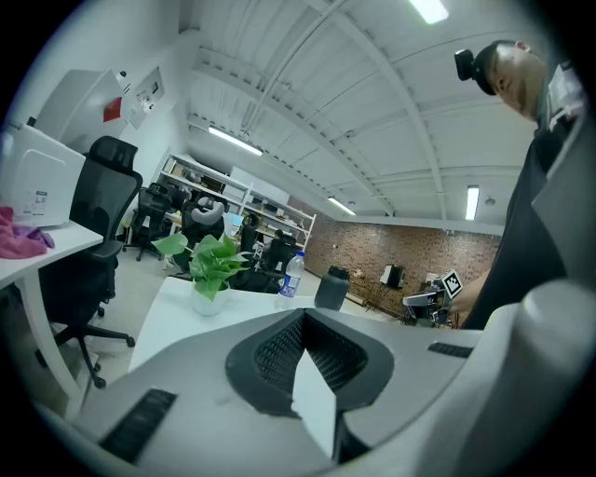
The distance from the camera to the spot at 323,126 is 6.5 ft.
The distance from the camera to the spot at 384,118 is 4.7 ft.
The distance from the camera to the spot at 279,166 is 11.5 ft.
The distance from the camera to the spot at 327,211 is 17.1 ft.
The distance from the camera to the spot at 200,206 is 3.9 ft.
